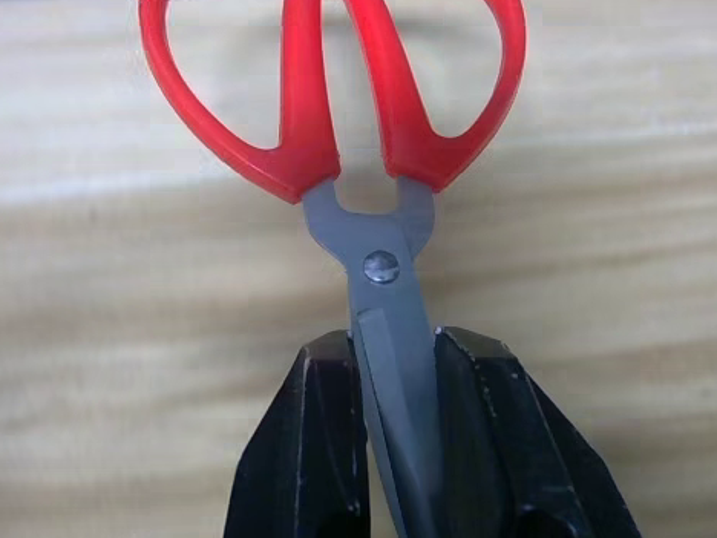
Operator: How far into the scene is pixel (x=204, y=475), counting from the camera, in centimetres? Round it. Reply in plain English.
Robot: The z-distance from the camera to pixel (x=204, y=475) is 16 cm.
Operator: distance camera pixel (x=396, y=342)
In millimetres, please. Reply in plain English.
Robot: Looking through the camera, pixel (x=396, y=342) is about 100 mm away.
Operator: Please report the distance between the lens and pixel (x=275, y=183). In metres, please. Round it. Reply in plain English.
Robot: Pixel (x=275, y=183) has a depth from the camera of 0.12 m.
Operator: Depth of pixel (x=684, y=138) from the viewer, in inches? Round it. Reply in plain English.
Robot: Seen from the camera, pixel (x=684, y=138) lies at a depth of 9 in.
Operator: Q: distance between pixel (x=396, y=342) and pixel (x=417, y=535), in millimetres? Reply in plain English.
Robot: Straight-line distance, pixel (x=396, y=342) to pixel (x=417, y=535): 30 mm.
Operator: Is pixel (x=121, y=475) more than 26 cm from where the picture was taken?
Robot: no
